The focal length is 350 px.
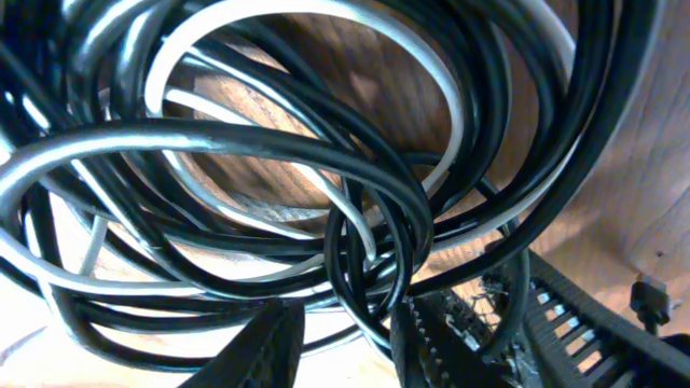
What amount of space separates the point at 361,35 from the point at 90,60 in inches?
1.98

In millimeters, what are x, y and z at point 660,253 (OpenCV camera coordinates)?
(150, 28, 167)

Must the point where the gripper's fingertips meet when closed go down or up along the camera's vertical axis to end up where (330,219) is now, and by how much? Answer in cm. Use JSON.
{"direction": "up", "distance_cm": 2.7}

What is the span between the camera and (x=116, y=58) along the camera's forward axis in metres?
0.063

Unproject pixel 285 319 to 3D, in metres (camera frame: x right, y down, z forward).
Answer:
(-0.015, 0.031, 0.086)

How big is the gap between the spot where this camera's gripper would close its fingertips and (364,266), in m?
0.016

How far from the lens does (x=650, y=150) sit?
0.350ft

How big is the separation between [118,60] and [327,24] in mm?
39

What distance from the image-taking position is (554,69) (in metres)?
0.071

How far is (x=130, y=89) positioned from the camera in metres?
0.066

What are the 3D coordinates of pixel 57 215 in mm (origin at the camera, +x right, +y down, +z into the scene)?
(-84, 6, 101)

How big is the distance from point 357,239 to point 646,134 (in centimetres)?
8.9

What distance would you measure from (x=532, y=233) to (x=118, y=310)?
115 mm

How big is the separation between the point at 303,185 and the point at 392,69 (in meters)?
0.042

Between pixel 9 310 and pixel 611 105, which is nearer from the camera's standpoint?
pixel 611 105

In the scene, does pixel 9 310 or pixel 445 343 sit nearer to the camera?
pixel 445 343

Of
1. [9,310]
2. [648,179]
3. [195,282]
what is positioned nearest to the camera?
[195,282]

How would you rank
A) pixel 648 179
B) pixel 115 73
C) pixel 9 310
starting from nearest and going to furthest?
pixel 115 73 < pixel 648 179 < pixel 9 310

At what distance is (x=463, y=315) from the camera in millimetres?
139

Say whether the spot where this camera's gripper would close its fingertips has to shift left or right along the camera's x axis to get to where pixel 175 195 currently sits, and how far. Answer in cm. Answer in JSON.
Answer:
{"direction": "left", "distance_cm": 4.4}

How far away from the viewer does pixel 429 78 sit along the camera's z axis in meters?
0.079

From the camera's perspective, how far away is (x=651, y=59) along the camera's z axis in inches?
3.19

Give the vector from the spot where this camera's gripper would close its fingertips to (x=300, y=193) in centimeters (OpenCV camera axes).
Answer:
(-1.3, -3.4, 0.9)

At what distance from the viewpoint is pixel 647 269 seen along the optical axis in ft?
0.593

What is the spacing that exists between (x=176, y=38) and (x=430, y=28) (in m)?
0.047

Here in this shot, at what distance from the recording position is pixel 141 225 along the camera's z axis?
74 mm

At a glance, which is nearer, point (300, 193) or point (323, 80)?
point (323, 80)
